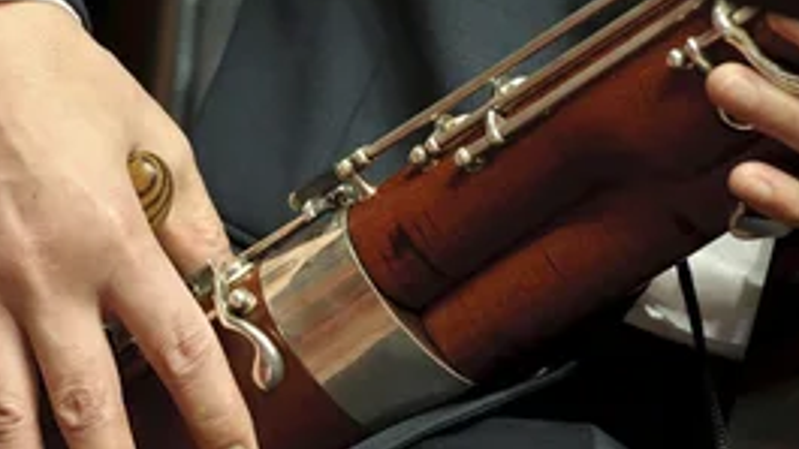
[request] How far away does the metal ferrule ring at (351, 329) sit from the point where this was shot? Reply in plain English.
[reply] It's about 1.138 meters away.
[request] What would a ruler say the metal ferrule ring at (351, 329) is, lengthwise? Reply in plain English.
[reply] around 0.072 meters
